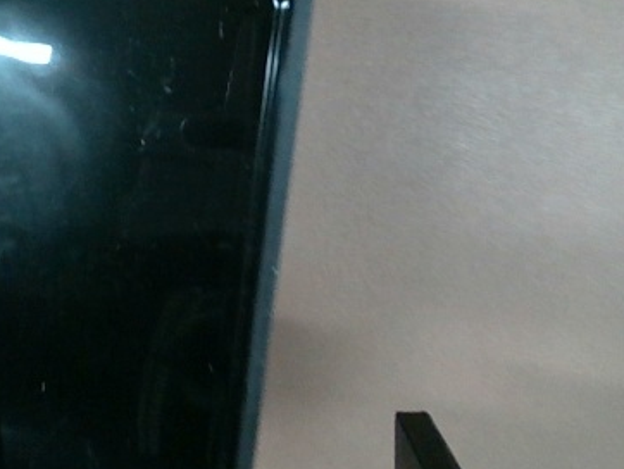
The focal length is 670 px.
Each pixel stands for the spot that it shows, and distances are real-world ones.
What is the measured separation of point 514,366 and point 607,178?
7.4 centimetres

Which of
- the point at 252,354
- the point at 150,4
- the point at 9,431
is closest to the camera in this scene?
the point at 252,354

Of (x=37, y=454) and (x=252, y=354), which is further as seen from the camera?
(x=37, y=454)

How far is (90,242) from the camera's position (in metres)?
0.24

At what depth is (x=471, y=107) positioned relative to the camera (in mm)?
238

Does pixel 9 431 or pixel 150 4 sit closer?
pixel 150 4

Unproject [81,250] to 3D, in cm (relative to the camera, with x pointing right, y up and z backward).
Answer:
(-8.4, -0.6, -23.8)

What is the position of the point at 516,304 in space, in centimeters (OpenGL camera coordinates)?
(7.2, -2.4, -24.8)

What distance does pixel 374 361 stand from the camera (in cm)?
24.9

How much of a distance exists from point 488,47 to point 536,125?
0.03m

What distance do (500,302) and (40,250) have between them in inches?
6.60

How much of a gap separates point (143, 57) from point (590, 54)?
15.6 centimetres

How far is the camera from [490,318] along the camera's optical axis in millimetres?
248

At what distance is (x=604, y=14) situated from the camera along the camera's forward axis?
0.771 feet

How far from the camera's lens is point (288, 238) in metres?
0.24

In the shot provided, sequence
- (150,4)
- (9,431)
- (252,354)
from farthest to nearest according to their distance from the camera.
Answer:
(9,431)
(150,4)
(252,354)

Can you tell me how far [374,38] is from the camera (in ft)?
0.77

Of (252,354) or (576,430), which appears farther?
(576,430)

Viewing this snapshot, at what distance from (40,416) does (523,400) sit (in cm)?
17.7

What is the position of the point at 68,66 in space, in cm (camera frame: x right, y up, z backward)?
(-8.7, 6.0, -22.8)

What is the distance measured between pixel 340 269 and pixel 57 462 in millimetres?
129

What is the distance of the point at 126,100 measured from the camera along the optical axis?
230 mm

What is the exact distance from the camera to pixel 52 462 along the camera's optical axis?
24.8 centimetres
